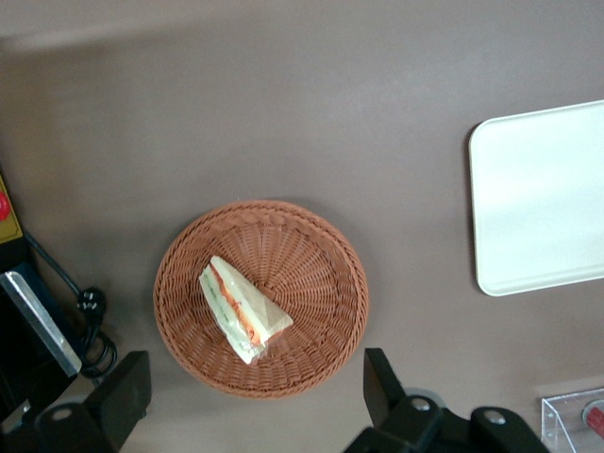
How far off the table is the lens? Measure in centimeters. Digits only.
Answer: 52.2
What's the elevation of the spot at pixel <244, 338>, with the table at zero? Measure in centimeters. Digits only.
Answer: 12.0
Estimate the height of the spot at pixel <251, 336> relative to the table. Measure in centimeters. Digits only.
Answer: 12.1
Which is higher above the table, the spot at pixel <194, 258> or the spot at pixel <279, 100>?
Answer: spot at pixel <194, 258>
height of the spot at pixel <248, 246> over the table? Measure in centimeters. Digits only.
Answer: 1.8
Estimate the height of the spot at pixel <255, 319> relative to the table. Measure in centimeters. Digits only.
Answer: 11.1
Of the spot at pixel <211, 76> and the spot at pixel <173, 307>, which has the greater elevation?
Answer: spot at pixel <173, 307>
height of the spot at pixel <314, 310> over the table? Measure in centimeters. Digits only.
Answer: 1.6
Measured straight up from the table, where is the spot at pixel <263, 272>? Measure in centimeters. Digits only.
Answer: 2.1
